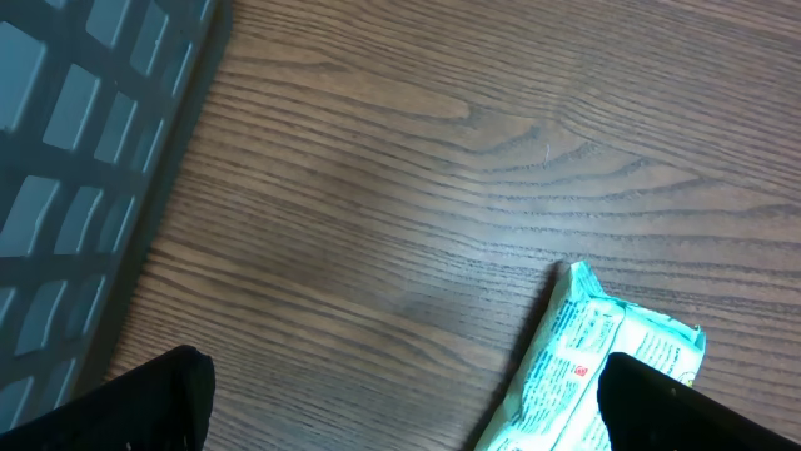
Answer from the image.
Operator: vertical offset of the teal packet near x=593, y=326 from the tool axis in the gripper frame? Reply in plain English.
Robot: The TCP, moving up or down in the tool frame to center on the teal packet near x=593, y=326, needs to go 5.0 cm down.
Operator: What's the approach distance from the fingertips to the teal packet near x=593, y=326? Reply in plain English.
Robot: Depth-wise, along the approach, the teal packet near x=593, y=326 lies in front of the fingers by 7.6 cm.
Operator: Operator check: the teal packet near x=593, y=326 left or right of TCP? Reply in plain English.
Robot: To line up with the teal packet near x=593, y=326, the gripper must shift right.
